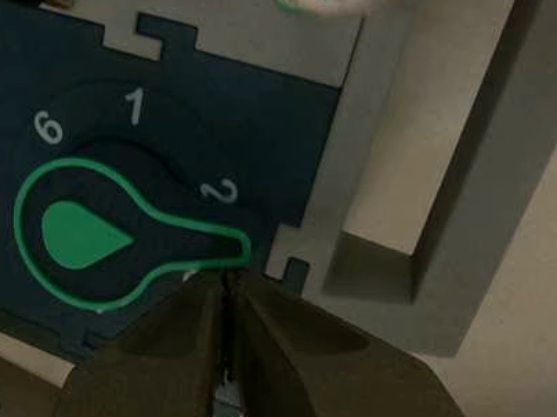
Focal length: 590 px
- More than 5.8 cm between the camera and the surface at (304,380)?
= yes
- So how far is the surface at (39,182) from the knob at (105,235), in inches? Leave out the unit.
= 0.9
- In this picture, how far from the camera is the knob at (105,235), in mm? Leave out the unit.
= 144
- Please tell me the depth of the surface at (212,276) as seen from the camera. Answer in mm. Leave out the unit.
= 130
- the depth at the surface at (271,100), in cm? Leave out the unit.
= 14.5
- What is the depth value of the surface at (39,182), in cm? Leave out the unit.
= 14.4
